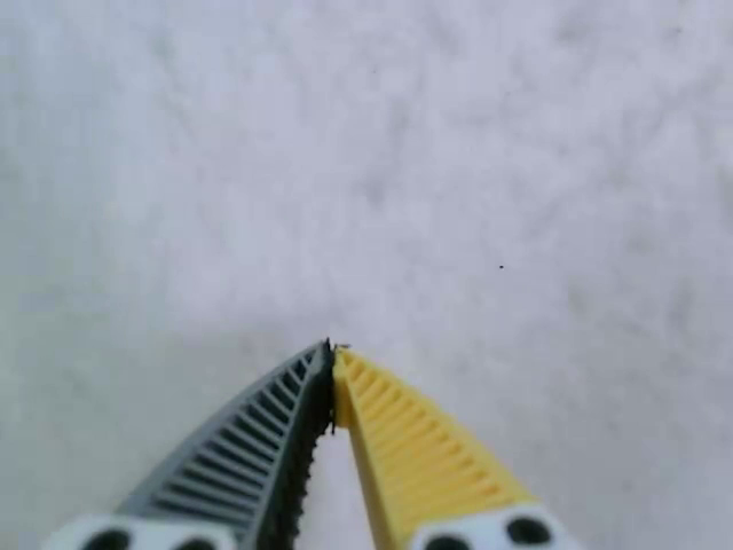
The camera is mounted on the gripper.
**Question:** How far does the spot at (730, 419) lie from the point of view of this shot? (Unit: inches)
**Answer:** Looks like 5.5 in.

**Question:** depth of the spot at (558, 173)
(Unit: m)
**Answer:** 0.149 m or so.

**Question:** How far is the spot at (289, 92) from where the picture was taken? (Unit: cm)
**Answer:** The camera is 15.4 cm from the spot at (289, 92).

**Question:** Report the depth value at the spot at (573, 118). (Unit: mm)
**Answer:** About 152 mm.

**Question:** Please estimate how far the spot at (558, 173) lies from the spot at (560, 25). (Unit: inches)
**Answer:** Estimated: 1.8 in.

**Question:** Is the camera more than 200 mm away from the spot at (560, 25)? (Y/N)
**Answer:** N

